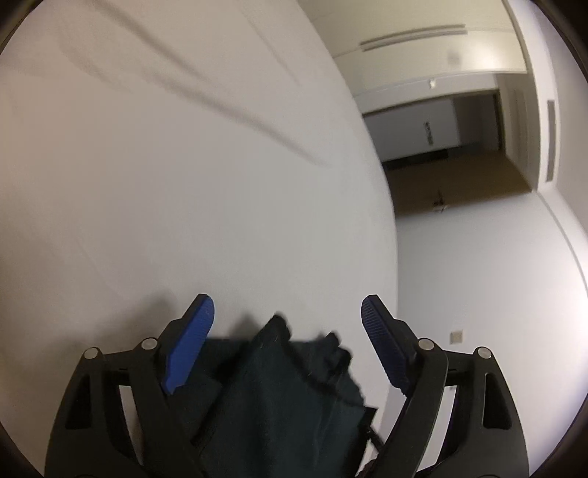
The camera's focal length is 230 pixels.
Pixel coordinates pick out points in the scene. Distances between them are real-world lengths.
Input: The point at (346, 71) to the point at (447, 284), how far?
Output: 2.0m
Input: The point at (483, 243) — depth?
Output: 1.6m
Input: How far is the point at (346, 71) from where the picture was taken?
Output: 1.5m
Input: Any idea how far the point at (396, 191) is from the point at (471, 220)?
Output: 1.0m
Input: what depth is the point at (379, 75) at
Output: 1.4m
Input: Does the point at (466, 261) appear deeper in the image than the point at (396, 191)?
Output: no
